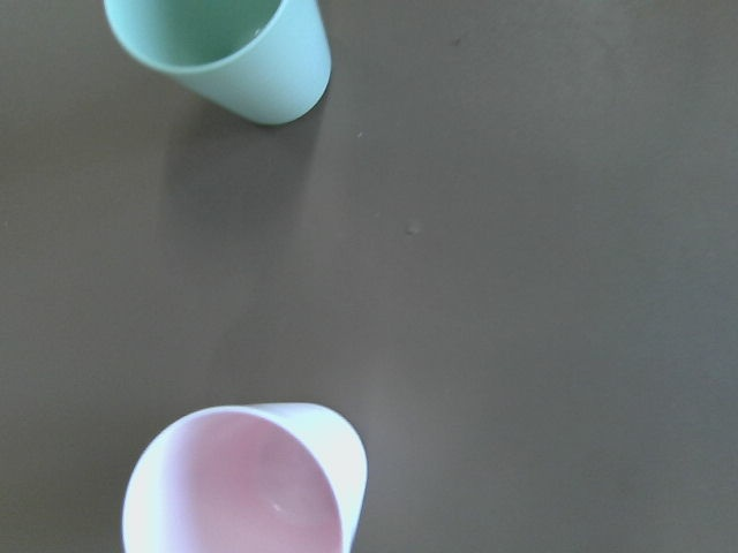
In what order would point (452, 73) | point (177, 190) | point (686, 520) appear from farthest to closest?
point (177, 190) > point (452, 73) > point (686, 520)

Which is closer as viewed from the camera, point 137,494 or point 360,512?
point 137,494

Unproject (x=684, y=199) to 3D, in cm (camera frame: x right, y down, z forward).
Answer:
(13.5, -3.2, 23.0)

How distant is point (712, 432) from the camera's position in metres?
0.219

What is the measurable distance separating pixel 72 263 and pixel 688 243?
0.300 metres

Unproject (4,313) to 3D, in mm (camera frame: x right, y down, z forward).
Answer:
(-199, 21, 289)

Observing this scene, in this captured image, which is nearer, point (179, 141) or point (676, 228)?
point (676, 228)

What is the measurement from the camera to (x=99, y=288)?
0.279 metres

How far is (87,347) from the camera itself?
0.909 feet

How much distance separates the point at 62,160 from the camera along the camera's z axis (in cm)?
29.1

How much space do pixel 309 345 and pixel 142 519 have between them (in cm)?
9.8

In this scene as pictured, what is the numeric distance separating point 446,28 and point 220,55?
0.114 meters

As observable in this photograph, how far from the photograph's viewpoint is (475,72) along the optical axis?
25.2 cm

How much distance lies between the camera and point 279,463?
24.7cm

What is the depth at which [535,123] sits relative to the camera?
245mm

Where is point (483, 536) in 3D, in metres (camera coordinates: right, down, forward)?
(0.049, 0.114, 0.232)

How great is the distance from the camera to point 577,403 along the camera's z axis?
0.756ft

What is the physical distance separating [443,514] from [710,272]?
0.510 feet

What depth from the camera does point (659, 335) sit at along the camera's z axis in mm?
227

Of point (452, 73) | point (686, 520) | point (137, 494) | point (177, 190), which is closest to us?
point (137, 494)

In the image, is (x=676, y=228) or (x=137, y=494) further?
(x=676, y=228)

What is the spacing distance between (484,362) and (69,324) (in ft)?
0.702

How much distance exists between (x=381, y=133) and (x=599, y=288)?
0.123 metres
